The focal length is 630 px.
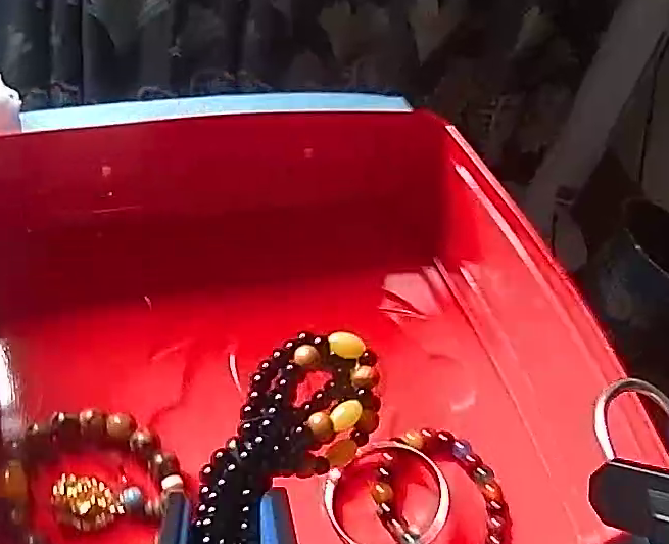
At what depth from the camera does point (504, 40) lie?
1.072 metres

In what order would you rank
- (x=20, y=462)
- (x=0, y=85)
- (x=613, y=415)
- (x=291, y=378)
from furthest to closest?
(x=0, y=85)
(x=613, y=415)
(x=20, y=462)
(x=291, y=378)

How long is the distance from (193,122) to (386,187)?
0.119 meters

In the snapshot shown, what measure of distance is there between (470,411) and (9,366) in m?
0.208

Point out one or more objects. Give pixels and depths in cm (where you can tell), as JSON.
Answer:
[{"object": "brown bead bracelet", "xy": [72, 460]}, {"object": "silver ring", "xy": [388, 501]}, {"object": "red tin box", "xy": [184, 194], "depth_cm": 30.0}, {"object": "black bead necklace", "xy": [276, 409]}, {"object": "dark red bead bracelet", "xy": [480, 501]}]

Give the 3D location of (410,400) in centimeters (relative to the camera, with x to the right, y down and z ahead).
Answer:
(3.5, 5.7, 28.0)

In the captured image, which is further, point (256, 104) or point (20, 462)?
point (256, 104)

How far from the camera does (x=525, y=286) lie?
0.949ft

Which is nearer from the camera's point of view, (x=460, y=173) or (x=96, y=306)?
(x=96, y=306)

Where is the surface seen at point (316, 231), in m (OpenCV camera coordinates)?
(-0.010, -0.022, 0.337)

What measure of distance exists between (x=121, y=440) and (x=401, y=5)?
928 mm

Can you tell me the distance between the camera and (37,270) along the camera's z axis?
27.0cm

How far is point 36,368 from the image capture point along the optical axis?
0.774 ft

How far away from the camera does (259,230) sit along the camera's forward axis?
1.069 ft

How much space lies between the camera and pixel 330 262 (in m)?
0.324

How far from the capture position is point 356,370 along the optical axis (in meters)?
0.131

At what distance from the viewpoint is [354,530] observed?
0.229 metres

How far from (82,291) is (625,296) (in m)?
0.963
